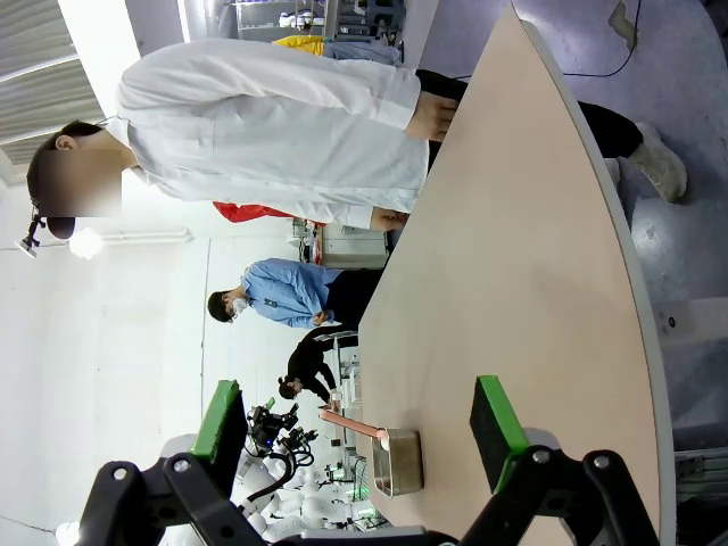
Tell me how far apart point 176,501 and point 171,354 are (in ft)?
15.851

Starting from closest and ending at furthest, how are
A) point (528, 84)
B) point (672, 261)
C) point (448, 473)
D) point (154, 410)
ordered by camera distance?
1. point (528, 84)
2. point (448, 473)
3. point (672, 261)
4. point (154, 410)

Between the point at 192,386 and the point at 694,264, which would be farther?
the point at 192,386

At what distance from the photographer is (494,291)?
40.2 cm

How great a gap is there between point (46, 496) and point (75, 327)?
2156 millimetres

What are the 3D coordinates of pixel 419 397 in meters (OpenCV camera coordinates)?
(0.089, 0.198, 0.671)

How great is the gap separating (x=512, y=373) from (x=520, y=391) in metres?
0.021

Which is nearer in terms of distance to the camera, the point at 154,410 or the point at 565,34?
the point at 565,34

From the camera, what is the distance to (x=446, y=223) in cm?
53.6

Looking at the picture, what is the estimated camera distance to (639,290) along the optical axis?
21.0 cm

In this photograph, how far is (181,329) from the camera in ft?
14.609

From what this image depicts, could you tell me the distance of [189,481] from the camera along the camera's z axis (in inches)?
3.14

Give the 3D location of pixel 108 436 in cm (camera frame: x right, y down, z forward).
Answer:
(-290.6, 176.5, 378.2)

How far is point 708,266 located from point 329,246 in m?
3.898

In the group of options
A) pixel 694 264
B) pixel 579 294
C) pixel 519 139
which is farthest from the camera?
pixel 694 264

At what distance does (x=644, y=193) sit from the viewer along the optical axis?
1.014 m

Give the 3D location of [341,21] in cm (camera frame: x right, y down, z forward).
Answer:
(-29.8, -312.3, 431.0)

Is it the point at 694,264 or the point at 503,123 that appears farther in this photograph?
the point at 694,264

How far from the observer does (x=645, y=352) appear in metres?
0.198

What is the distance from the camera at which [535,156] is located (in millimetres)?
315

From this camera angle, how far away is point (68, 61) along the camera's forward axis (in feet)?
9.919

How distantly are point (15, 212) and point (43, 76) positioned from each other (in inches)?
83.90

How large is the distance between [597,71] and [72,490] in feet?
18.637
